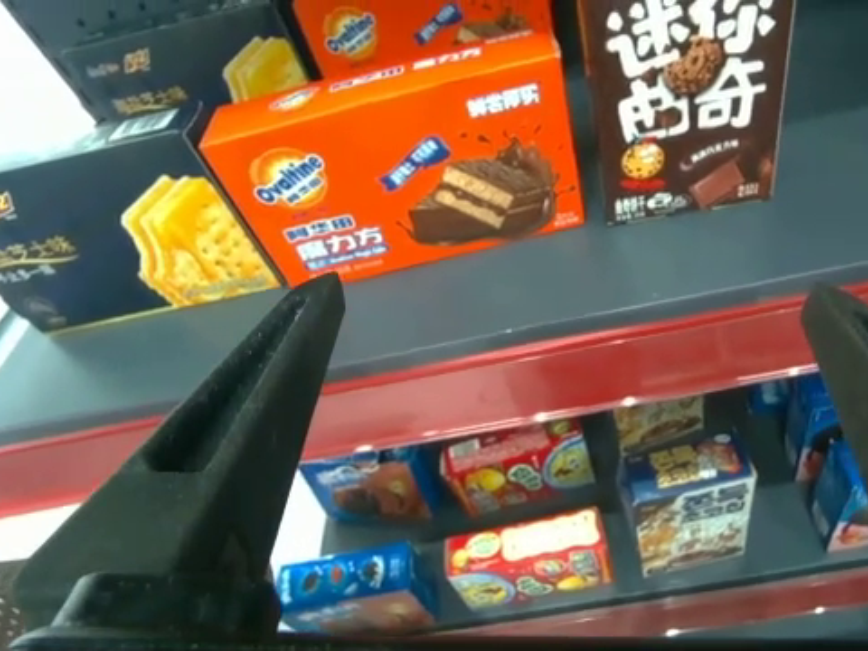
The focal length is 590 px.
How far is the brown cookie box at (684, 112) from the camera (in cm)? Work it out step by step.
Physical size ≈ 9.3 cm
Endpoints: (595, 112), (782, 112)
Size in pixels = 782 − 595 = 187 px
Depth = focal length × physical size / size in pixels = 590 × 9.3 / 187 = 29.3 cm
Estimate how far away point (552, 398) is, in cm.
29.4
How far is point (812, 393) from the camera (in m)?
0.565
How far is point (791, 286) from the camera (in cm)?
28.0
